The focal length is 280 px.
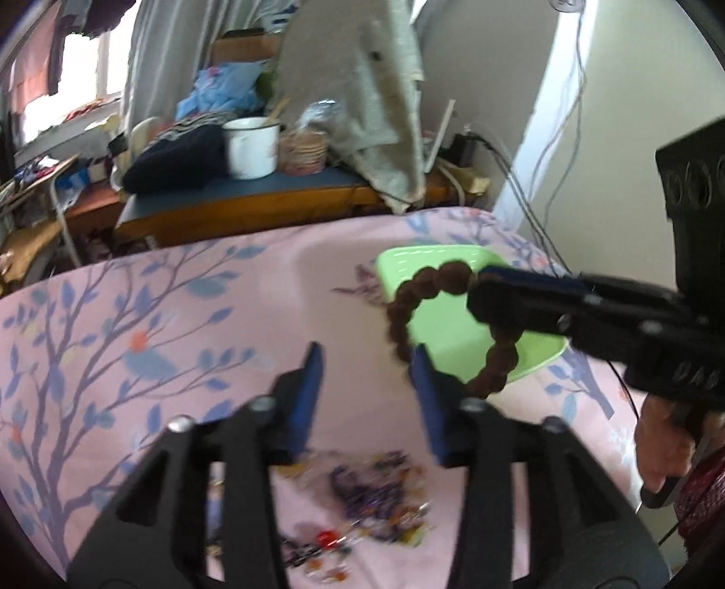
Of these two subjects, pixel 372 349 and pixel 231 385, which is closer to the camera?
pixel 231 385

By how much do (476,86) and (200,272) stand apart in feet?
2.10

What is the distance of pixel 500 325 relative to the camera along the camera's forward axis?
3.76 inches

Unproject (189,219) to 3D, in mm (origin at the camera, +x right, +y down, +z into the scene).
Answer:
(-248, -93, 325)

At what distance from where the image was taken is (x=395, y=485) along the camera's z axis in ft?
0.55

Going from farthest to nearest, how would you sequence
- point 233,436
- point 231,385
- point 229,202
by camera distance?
point 229,202, point 231,385, point 233,436

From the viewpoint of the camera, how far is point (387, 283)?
24.8 centimetres

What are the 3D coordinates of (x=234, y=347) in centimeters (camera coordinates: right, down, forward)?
(-12.0, 5.5, 22.9)

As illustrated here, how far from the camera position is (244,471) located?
4.9 cm

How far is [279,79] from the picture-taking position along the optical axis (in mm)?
591

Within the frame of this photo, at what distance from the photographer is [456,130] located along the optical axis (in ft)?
1.82

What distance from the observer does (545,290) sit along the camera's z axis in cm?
8.4

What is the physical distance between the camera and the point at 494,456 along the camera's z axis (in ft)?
0.18

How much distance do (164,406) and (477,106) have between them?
71.5 cm

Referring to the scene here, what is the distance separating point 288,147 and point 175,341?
322 millimetres

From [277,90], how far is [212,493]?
0.86 metres

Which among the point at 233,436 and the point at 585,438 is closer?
the point at 233,436
